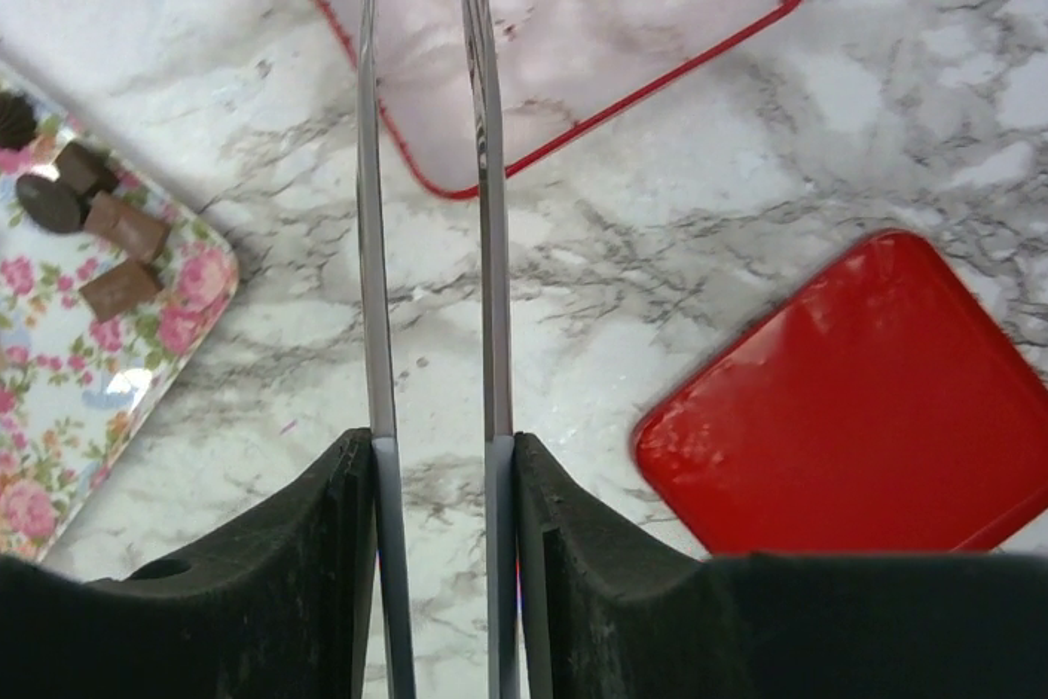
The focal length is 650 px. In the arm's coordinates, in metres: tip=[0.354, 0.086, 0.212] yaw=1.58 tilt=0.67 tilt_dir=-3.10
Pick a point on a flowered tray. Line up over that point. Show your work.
Flowered tray: at (12, 467)
Going straight down, the gripper lands at: (471, 321)
Error right in the picture ≈ -0.263 m
Error up in the picture ≈ -0.083 m
Picture right, in the arm's axes = (cos(yaw), sin(yaw)) = (cos(1.58), sin(1.58)) = (-0.009, 1.000)
Picture up, in the arm's axes = (-sin(yaw), cos(yaw)) = (-1.000, -0.009)
Move = error right × picture right + error up × picture up = -0.263 × (-0.009, 1.000) + (-0.083) × (-1.000, -0.009) = (0.085, -0.262) m
Target = tip + move = (0.354, 0.086) + (0.085, -0.262) = (0.439, -0.176) m
Distance to move = √(0.085² + (-0.262)²) = 0.275 m
Already lined up (within 0.02 m)? 0.275 ≥ 0.02, so no
